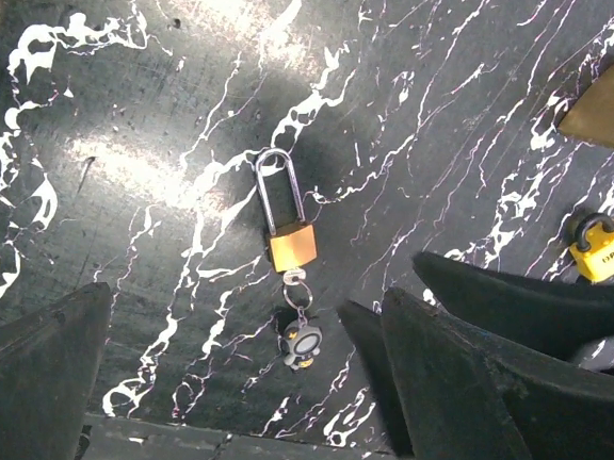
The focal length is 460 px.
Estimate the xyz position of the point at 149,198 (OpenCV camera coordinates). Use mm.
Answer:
(-88, -18, 250)

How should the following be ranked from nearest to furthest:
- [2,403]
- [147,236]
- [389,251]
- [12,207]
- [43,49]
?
[2,403]
[43,49]
[12,207]
[147,236]
[389,251]

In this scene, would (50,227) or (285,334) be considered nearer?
(50,227)

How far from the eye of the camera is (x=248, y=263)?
29.9 centimetres

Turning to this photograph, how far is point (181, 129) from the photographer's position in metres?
0.241

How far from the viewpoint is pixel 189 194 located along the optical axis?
26.0 cm

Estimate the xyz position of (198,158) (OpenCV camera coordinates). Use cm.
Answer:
(-6.0, -4.0, 25.2)

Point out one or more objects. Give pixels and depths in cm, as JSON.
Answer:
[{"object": "small yellow padlock", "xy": [606, 246], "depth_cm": 42.9}]

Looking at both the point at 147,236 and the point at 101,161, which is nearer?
the point at 101,161

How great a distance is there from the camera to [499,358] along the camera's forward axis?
0.090 metres

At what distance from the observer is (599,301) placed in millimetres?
207

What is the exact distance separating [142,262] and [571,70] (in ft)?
1.060

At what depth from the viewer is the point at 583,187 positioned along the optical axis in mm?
417

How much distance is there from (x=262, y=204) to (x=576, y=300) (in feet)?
0.546

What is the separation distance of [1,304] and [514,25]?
0.352m

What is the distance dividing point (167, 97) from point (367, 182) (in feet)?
0.467

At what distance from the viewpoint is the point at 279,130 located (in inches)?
10.52

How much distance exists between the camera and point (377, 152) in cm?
30.6
